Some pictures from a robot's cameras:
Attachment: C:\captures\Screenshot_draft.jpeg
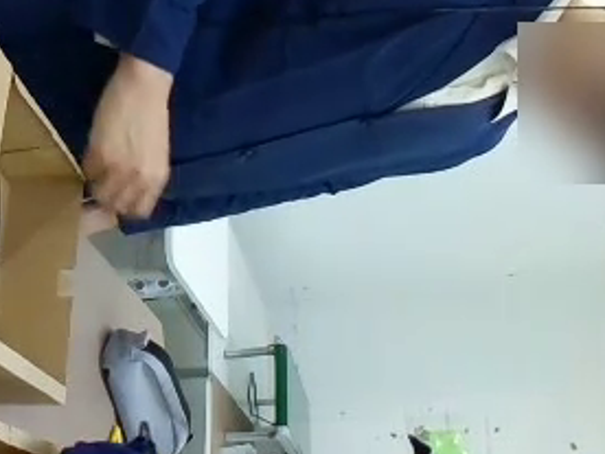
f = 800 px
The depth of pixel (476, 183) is eleven feet.
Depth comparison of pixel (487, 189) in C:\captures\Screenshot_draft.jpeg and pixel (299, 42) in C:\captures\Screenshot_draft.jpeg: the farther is pixel (487, 189) in C:\captures\Screenshot_draft.jpeg.
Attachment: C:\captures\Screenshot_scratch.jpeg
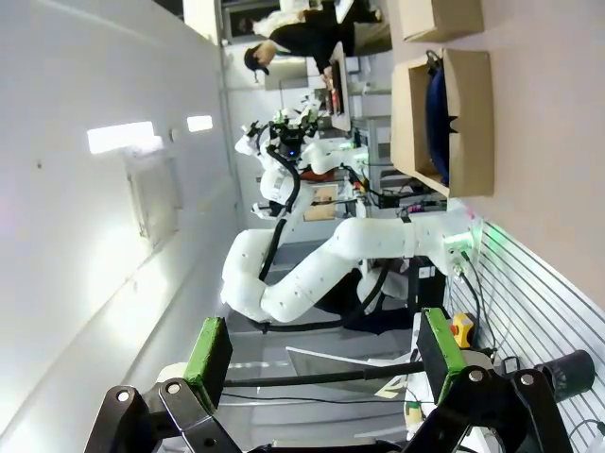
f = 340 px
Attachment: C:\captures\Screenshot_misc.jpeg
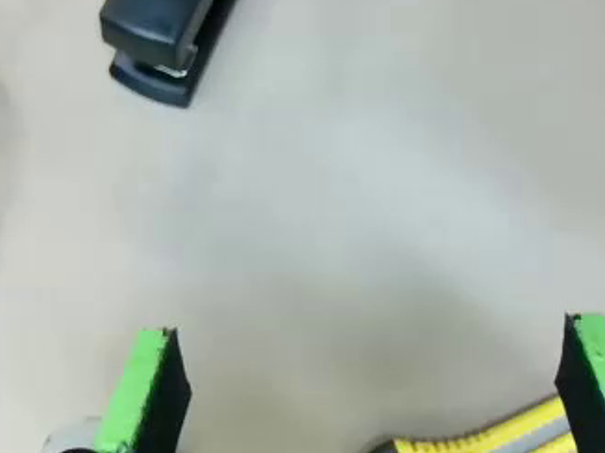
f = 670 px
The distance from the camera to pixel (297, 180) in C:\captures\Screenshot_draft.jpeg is three feet.
